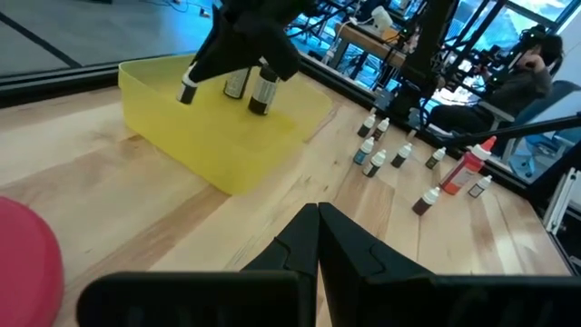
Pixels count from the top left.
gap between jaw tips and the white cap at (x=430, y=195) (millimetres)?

365 millimetres

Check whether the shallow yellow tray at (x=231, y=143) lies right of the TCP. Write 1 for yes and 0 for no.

0

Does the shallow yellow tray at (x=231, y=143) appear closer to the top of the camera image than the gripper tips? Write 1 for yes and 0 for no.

1

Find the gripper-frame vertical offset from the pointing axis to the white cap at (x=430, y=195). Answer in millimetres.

128 millimetres down

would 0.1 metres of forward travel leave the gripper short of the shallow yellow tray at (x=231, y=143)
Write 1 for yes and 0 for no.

1

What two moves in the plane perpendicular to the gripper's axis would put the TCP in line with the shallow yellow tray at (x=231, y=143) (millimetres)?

70 millimetres to the left, 21 millimetres down

